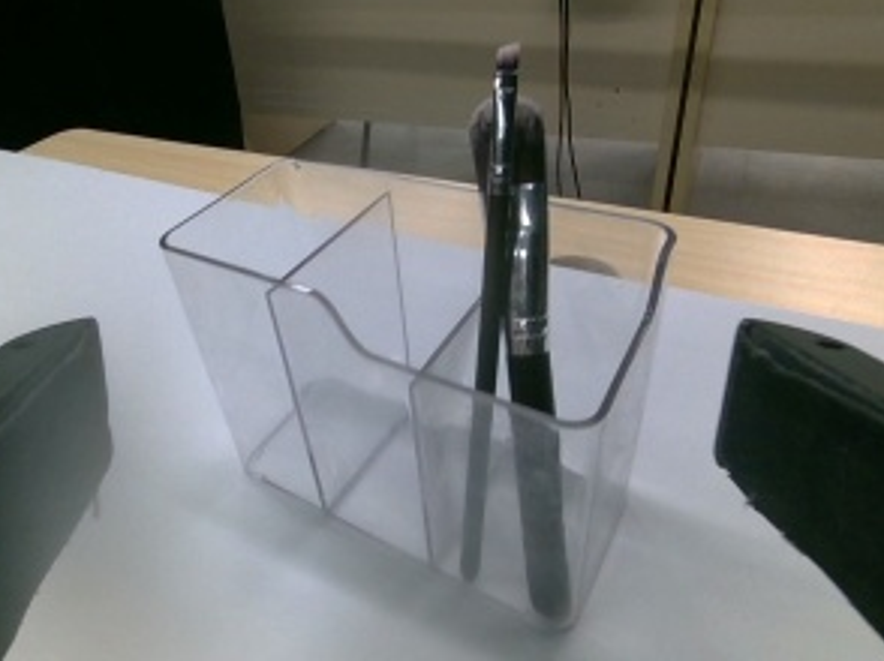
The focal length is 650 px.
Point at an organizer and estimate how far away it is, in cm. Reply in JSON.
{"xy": [326, 262], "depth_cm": 18.4}
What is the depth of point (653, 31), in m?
1.207
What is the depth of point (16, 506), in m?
0.069
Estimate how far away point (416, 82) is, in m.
1.493
